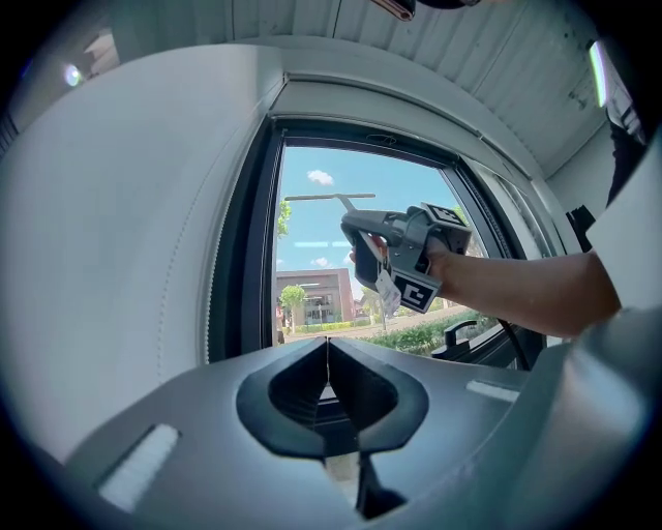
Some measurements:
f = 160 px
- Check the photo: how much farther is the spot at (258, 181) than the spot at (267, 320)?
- roughly 71 mm
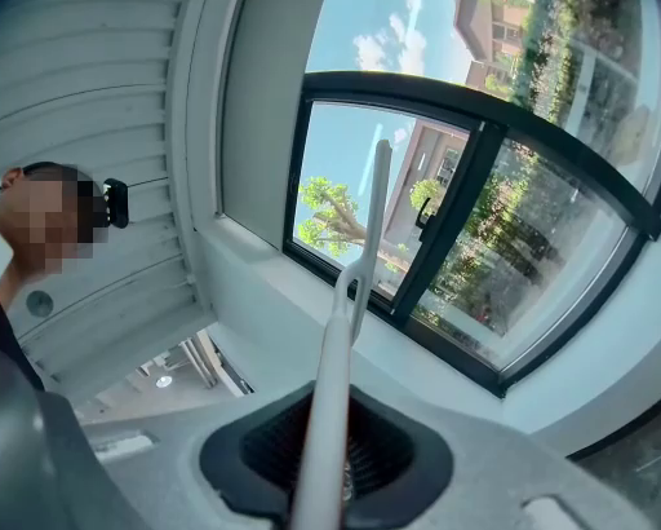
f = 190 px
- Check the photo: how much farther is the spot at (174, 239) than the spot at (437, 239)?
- roughly 803 mm
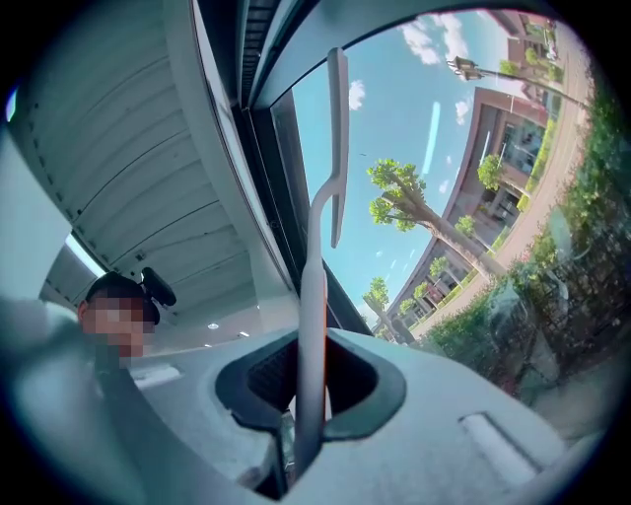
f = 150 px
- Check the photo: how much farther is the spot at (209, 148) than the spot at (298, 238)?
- roughly 164 mm
